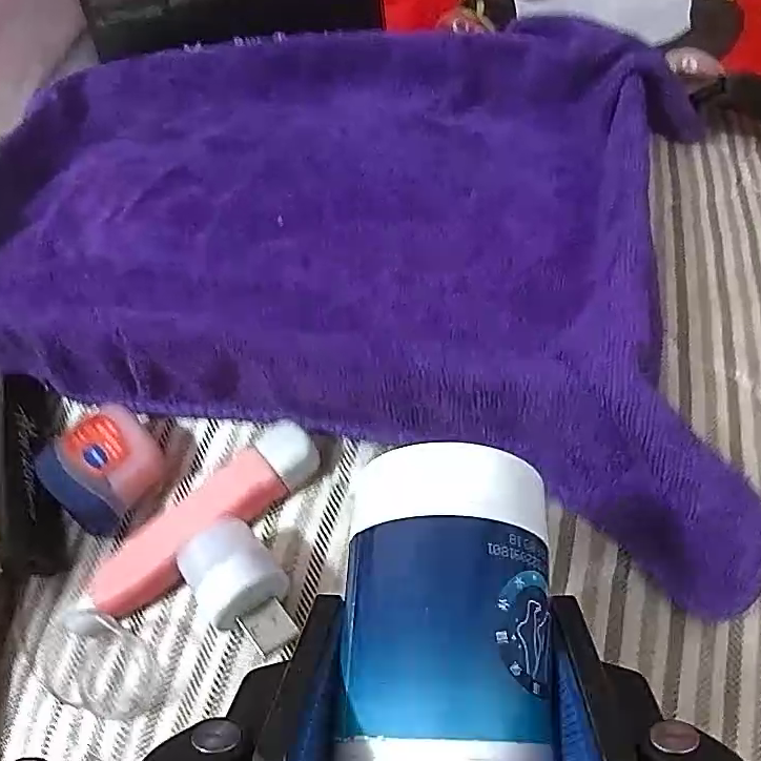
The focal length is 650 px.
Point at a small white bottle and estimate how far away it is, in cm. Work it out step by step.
Position in the image: (446, 643)
Edge pixels: (340, 677), (552, 681)
Span in pixels = sqrt((552 - 340)**2 + (681 - 677)**2) = 212 px
Physical span ~ 3.1 cm
Depth = focal length * physical span / span in pixels = 650 * 3.1 / 212 = 9.5 cm
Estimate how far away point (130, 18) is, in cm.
31.0
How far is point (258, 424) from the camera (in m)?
0.192
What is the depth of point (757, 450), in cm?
17.7
